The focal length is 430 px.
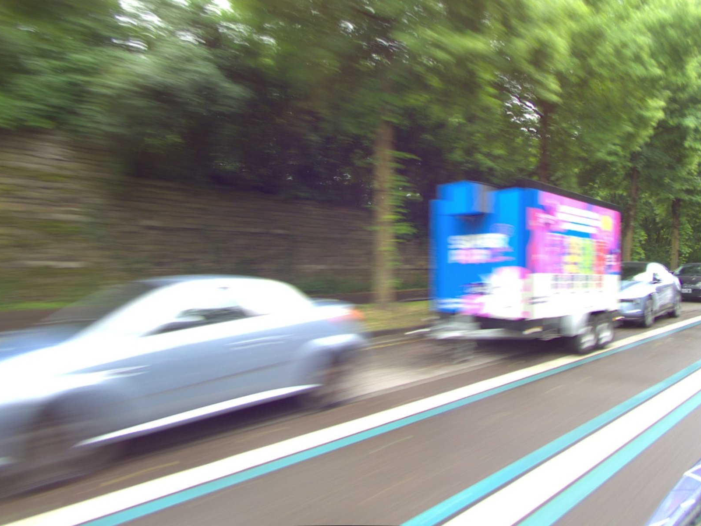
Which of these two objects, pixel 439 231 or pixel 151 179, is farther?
pixel 151 179

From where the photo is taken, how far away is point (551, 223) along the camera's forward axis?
6.82 meters

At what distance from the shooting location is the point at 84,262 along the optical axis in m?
10.7

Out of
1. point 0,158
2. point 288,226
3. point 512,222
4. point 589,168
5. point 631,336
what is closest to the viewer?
point 512,222

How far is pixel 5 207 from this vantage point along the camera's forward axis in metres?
9.78

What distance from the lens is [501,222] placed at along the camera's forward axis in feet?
22.3

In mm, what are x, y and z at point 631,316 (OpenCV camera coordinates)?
(6451, 1169, 9976)

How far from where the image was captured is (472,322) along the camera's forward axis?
21.3 feet

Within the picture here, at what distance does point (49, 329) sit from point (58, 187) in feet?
27.8

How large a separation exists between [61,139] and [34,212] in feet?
6.14

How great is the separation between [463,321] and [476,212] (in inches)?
69.8

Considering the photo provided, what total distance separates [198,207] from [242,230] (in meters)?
1.48

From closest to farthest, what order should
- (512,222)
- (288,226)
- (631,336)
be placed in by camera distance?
1. (512,222)
2. (631,336)
3. (288,226)

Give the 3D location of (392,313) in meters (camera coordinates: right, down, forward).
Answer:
(0.92, 1.07, 9.59)

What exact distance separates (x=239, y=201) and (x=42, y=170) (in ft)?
16.5

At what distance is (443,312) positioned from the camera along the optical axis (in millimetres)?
6650

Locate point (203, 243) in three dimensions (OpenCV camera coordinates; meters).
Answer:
(-4.25, -0.54, 12.62)

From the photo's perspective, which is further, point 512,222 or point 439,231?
point 439,231

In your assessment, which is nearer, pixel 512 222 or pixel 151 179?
pixel 512 222

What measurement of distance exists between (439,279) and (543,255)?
180cm

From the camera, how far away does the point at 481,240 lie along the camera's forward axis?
708 centimetres

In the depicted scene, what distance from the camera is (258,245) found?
1374 cm

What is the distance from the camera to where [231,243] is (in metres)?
13.2
